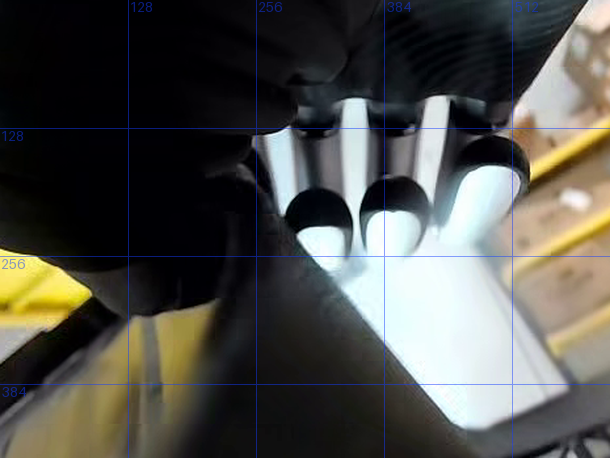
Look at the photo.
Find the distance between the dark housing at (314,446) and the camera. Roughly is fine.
6 cm
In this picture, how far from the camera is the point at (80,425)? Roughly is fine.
10 cm
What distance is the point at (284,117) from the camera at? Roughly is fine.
7 cm
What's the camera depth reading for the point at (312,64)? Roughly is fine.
6 cm
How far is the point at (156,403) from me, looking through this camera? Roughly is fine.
9 cm
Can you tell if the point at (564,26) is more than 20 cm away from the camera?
No
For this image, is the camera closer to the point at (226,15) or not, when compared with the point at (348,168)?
Yes
